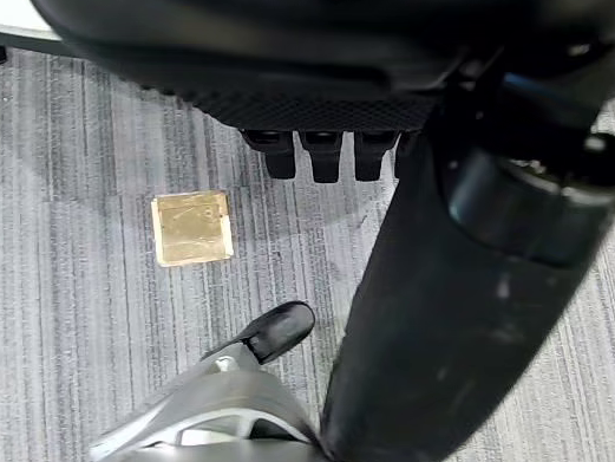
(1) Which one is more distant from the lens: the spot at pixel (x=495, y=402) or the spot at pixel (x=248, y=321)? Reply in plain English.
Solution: The spot at pixel (x=248, y=321) lies farther out.
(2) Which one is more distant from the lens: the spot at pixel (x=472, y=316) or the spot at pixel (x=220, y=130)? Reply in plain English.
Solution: The spot at pixel (x=220, y=130) lies farther out.
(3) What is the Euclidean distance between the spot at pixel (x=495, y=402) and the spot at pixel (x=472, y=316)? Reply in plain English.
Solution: roughly 2.2 cm
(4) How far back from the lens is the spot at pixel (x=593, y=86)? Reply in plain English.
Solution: I'd say 4.6 cm.
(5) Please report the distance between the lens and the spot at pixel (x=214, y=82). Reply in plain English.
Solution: The depth is 6.2 cm.
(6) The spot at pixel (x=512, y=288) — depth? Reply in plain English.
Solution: 4.8 cm from the camera.
